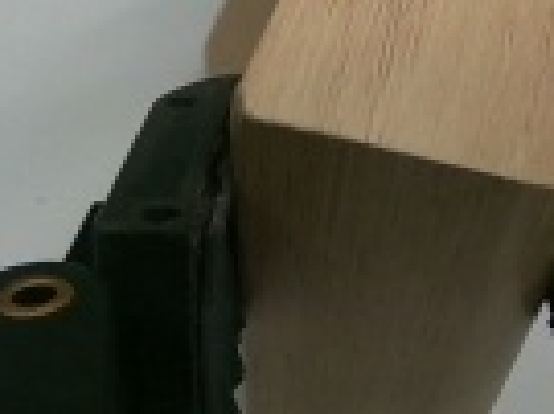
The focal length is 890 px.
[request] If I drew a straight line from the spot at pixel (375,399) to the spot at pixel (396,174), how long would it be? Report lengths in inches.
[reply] approx. 1.3 inches
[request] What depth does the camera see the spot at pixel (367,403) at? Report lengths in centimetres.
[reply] approx. 10.0 centimetres
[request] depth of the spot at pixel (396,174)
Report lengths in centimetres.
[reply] approx. 7.4 centimetres
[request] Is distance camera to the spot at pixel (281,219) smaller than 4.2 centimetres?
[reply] no
